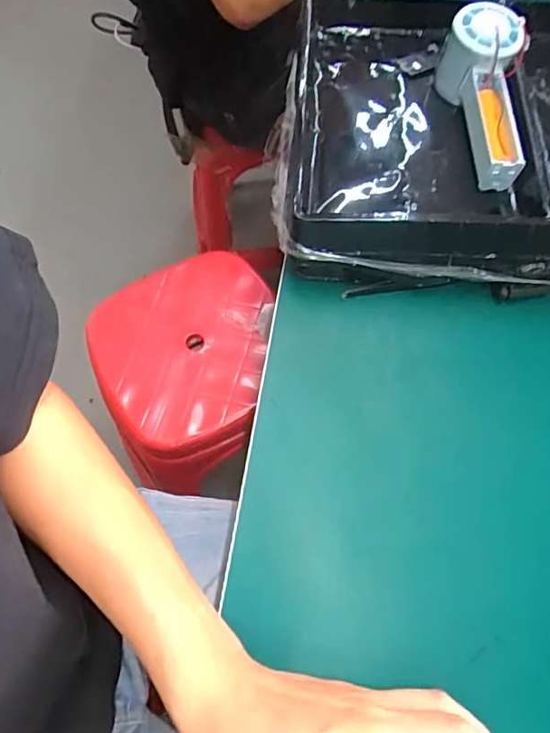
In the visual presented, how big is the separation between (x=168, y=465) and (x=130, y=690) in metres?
0.283

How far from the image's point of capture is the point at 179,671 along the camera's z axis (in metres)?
0.285

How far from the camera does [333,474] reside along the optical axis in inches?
16.87

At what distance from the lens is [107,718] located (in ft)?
1.512

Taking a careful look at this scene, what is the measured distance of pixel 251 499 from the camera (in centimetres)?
43.3

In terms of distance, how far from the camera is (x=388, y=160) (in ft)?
1.438

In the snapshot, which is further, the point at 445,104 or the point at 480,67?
the point at 445,104

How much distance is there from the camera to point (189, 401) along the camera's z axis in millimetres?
727

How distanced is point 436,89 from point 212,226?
0.880m

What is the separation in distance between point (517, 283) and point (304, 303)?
169 millimetres

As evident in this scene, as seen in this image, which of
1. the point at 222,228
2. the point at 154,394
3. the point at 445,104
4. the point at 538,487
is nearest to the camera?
the point at 538,487

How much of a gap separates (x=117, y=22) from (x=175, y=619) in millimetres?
987

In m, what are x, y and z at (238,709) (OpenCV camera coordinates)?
(-0.018, 0.173, 0.275)

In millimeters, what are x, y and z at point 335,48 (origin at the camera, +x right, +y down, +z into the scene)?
(57, -303, 516)

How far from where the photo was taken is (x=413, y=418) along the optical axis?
427 mm

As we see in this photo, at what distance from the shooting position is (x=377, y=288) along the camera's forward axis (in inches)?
17.28

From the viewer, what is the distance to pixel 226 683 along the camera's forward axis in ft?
0.934

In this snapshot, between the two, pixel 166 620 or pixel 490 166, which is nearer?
pixel 166 620

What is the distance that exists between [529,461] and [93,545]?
31.0 cm

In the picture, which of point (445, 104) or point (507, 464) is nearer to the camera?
point (507, 464)

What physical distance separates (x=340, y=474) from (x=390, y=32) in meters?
0.429

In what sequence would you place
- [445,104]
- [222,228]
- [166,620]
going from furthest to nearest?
[222,228] > [445,104] > [166,620]

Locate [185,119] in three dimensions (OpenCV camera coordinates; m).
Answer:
(-0.156, -0.433, 0.956)
